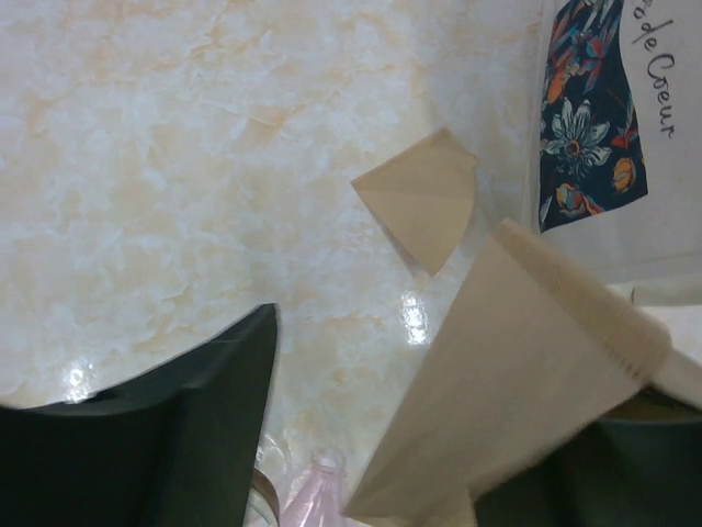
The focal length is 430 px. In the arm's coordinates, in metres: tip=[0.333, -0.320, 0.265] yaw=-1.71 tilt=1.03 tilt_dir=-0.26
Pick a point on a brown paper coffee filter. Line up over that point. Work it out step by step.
Brown paper coffee filter: pixel (420, 192)
Where the gripper would land: (306, 325)
Error right in the image: about 0.101 m
Error up in the image: about 0.122 m
Image right, in the arm's axes = (cos(yaw), sin(yaw)) = (cos(-1.71), sin(-1.71)) = (-0.139, -0.990)
Image up, in the arm's axes = (-sin(yaw), cos(yaw)) = (0.990, -0.139)
Move = error right * image right + error up * image up = 0.101 * (-0.139, -0.990) + 0.122 * (0.990, -0.139) = (0.107, -0.117) m
New position = tip + move = (0.333, -0.320) + (0.107, -0.117) = (0.440, -0.437) m
Length of the move = sqrt(0.107^2 + (-0.117)^2) = 0.159 m
Lined up before moving (within 0.02 m)? 0.159 >= 0.02, so no
